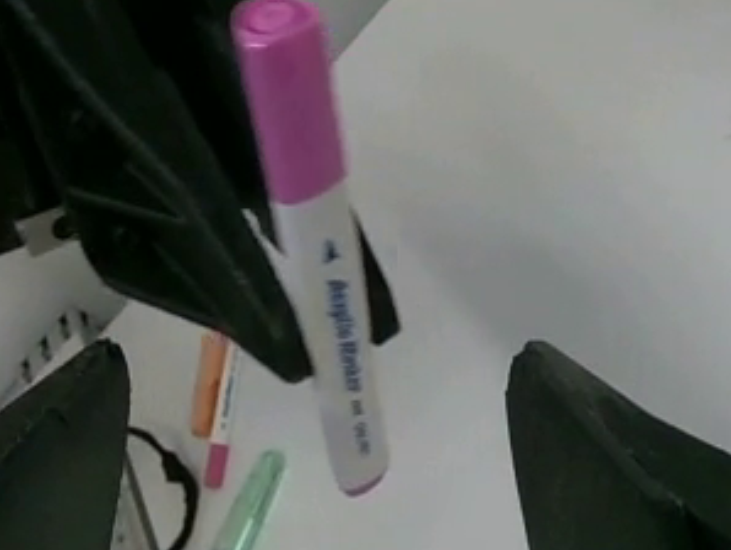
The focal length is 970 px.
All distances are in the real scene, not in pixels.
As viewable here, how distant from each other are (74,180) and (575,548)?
0.146m

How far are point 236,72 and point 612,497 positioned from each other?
127 mm

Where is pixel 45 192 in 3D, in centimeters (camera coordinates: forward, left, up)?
(23.1, 7.8, 2.0)

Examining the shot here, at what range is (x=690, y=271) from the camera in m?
0.524

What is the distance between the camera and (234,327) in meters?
0.190

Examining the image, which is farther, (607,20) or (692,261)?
(607,20)

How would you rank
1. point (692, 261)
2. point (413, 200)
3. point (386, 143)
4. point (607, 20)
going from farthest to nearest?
1. point (386, 143)
2. point (413, 200)
3. point (607, 20)
4. point (692, 261)

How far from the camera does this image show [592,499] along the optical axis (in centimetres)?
10.6

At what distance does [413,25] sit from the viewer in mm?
774

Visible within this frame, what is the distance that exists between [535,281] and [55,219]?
399mm

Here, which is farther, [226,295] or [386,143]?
[386,143]

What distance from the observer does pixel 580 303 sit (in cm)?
56.1

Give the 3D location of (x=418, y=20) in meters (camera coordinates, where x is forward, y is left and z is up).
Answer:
(0.771, -0.042, 0.205)

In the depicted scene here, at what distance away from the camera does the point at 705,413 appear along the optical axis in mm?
487

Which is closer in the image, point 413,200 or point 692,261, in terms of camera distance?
point 692,261

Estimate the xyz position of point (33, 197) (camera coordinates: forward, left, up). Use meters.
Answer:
(0.232, 0.081, 0.019)

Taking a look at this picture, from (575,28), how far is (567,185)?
12.5cm

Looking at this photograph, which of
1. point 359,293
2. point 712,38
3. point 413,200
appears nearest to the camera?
point 359,293

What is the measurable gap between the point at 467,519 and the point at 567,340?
11.5 centimetres

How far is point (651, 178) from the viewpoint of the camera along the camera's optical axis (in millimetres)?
565

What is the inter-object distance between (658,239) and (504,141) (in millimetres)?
148

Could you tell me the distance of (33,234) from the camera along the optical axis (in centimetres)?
23.3

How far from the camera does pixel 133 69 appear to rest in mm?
186
